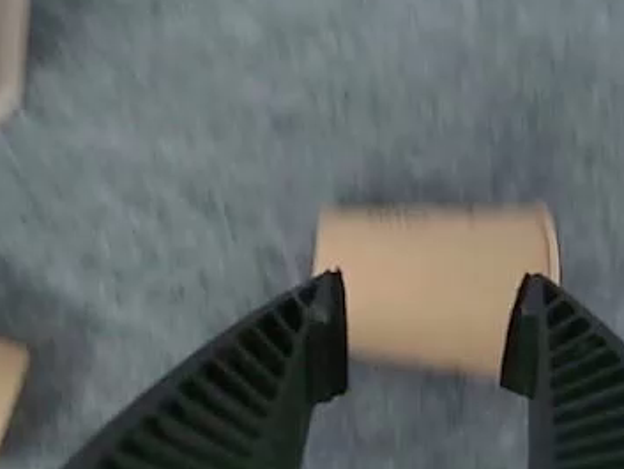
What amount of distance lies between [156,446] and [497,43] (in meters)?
0.30

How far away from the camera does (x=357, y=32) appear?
35.1 cm

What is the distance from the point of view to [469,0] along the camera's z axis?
35.9 cm

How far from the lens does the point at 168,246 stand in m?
0.33

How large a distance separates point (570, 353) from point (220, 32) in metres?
0.27

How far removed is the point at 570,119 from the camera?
35.9 centimetres

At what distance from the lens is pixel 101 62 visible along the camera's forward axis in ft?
1.11

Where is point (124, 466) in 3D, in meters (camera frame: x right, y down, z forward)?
(-0.020, 0.025, 0.092)

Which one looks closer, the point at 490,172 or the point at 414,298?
the point at 414,298

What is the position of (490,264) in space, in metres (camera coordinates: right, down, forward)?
(0.062, 0.011, 0.276)

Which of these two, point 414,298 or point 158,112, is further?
point 158,112

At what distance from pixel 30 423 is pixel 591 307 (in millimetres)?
234

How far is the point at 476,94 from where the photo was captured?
35.5 cm

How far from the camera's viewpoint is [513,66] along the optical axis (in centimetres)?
35.8

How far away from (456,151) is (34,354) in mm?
190

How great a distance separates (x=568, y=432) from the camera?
9.5 centimetres

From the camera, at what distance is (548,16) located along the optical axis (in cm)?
36.3

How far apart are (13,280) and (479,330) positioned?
0.589 ft

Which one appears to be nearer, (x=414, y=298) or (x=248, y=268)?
(x=414, y=298)

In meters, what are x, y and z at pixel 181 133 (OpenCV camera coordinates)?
(-0.054, -0.042, 0.339)

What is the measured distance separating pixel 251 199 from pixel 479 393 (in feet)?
0.42
